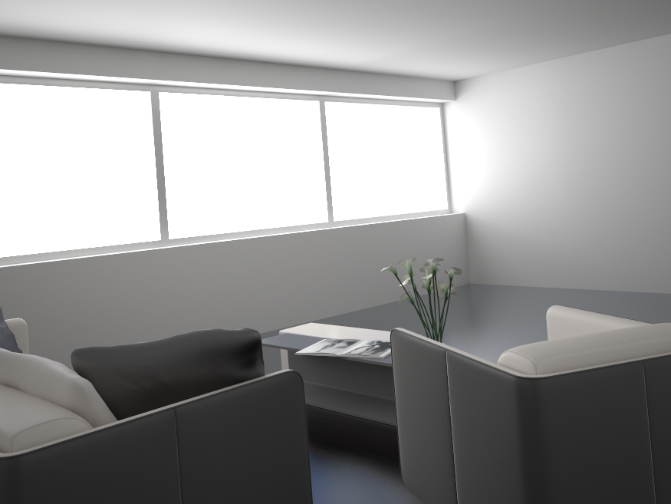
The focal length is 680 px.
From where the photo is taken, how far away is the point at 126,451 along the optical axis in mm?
1718

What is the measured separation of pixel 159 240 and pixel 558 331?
3808 mm

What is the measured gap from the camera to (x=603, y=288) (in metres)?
7.20

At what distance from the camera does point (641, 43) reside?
6.57 meters

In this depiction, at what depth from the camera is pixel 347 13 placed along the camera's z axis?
4739 mm

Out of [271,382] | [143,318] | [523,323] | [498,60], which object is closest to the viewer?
[271,382]

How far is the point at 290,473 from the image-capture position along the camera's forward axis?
2.11m

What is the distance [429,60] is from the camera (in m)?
6.73

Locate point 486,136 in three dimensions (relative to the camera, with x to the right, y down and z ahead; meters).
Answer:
(1.80, -1.37, 7.99)

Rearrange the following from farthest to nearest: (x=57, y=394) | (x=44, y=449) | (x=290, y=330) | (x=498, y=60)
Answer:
(x=498, y=60), (x=290, y=330), (x=57, y=394), (x=44, y=449)

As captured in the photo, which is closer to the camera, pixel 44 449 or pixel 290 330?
pixel 44 449

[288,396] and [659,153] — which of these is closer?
[288,396]

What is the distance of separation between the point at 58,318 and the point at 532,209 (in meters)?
5.13

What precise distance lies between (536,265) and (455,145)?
1.75 meters

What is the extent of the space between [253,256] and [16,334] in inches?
108

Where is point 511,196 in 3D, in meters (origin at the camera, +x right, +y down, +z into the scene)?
(2.04, -0.64, 7.86)

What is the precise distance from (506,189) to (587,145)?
1.10 m

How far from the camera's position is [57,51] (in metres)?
4.89

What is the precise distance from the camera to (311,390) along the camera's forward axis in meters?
4.23

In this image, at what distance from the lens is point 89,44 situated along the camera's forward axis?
5.05m

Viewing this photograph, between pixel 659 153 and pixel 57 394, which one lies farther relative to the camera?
pixel 659 153

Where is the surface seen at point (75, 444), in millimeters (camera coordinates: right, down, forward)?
(-610, 448, 1626)

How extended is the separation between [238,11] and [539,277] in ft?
15.7
